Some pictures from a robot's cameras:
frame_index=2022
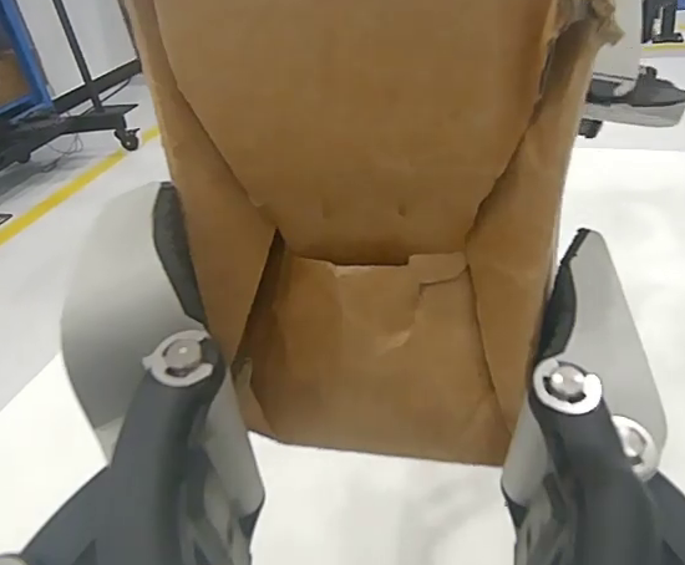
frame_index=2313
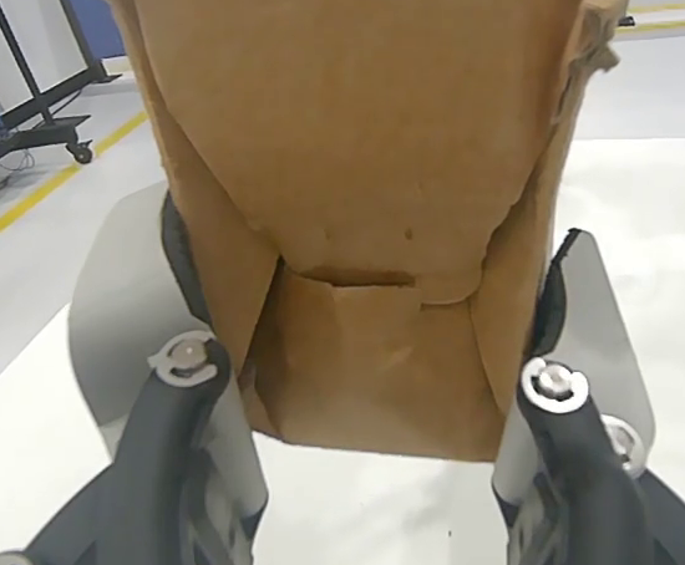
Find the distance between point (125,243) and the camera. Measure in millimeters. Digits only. 106
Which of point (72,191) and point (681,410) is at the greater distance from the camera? point (72,191)
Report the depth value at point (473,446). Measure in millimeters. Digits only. 124
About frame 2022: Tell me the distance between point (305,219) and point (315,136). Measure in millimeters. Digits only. 17
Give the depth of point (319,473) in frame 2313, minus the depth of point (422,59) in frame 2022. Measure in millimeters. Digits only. 244
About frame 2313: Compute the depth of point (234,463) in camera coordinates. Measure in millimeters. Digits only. 95
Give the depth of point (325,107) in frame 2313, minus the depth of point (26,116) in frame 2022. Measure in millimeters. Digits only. -2636
